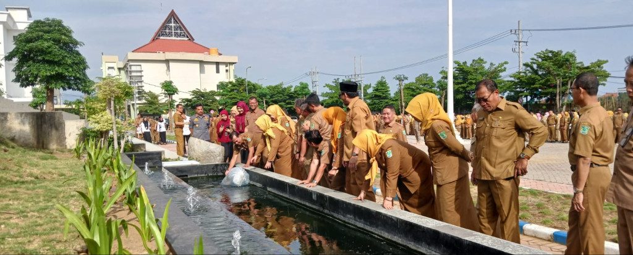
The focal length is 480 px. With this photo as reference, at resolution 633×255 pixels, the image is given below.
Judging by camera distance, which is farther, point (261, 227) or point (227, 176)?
point (227, 176)

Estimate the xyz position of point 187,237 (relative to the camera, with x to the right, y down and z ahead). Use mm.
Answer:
(-934, 797, 3486)

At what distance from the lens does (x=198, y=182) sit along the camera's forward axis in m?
9.64

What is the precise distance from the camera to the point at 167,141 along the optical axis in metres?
27.0

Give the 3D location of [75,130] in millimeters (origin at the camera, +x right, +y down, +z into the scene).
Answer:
(-6834, 88, 13656)

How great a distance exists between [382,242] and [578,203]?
6.00 feet

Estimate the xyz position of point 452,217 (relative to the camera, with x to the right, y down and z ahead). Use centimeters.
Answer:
(129, 85, 457)

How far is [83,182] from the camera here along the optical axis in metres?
7.78

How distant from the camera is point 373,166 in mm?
5027

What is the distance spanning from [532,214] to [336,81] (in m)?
43.3

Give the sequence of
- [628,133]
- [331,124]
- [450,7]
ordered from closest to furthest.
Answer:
[628,133], [331,124], [450,7]

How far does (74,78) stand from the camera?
27.5m

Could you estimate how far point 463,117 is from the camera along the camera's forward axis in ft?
89.4

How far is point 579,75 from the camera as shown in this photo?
3.88 metres

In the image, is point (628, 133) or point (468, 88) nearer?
point (628, 133)

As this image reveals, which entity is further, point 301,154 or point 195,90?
point 195,90

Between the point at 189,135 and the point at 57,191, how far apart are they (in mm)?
10289

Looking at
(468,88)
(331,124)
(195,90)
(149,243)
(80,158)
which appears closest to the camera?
(149,243)

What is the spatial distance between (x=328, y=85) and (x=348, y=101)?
41.7m

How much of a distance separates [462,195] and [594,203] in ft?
4.03

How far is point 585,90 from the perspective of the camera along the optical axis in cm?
374

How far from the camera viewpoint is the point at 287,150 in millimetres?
8219

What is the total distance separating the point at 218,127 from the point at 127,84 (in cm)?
273
